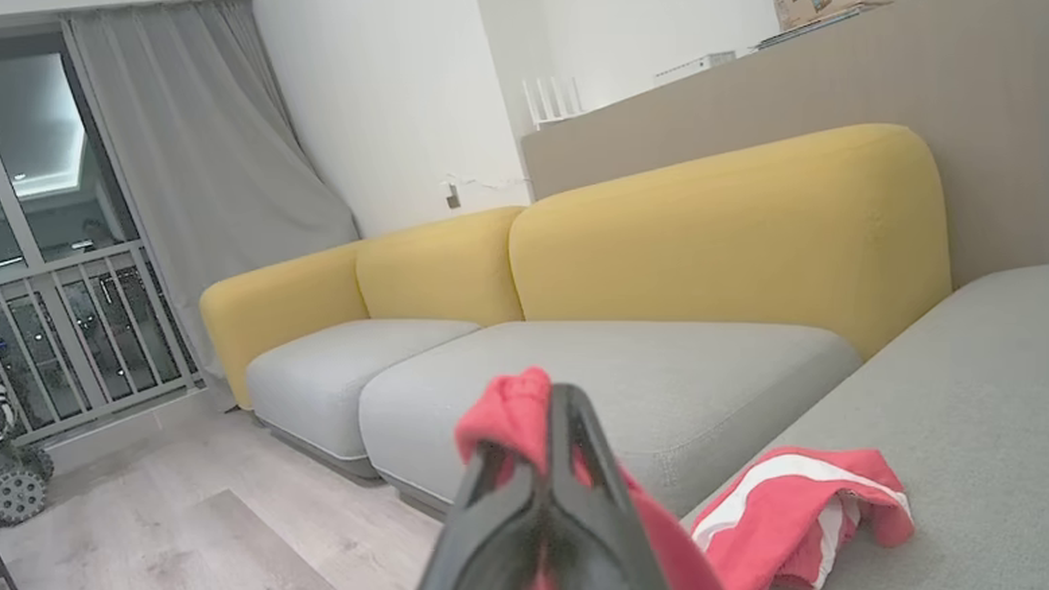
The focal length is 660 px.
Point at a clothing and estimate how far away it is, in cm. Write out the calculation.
Pixel: (776, 524)
Opposite edges: (764, 455), (830, 568)
Span in the image = √((830 − 764)² + (568 − 455)²) = 131 px
Actual span ≈ 10.2 cm
Depth = focal length × actual span ÷ span in the image = 660 × 10.2 ÷ 131 = 51.4 cm
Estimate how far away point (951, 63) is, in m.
1.229
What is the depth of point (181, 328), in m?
3.461
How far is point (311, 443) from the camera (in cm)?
222.0
